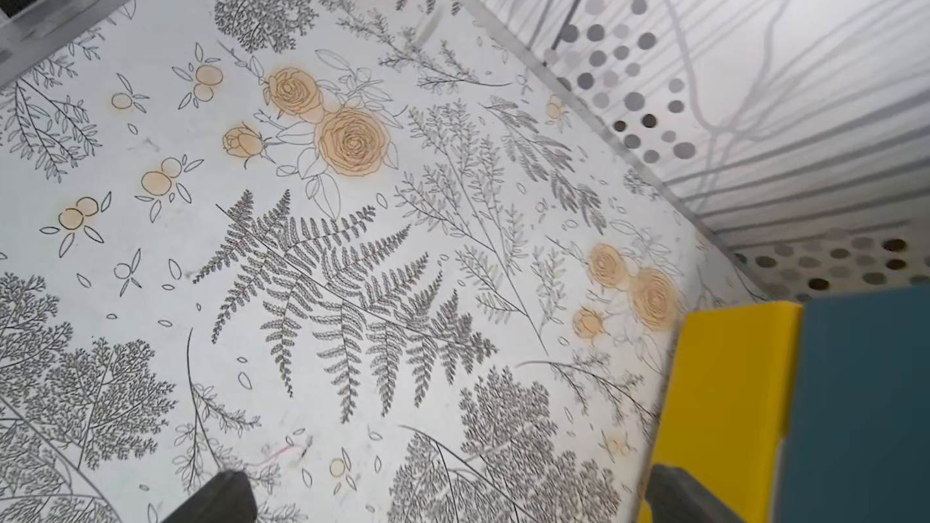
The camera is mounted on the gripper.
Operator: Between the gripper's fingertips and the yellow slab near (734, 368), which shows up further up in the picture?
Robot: the yellow slab near (734, 368)
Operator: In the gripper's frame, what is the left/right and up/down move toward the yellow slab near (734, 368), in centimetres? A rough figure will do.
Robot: right by 16 cm, down by 8 cm
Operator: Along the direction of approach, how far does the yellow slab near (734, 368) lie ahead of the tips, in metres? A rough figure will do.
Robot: approx. 0.12 m
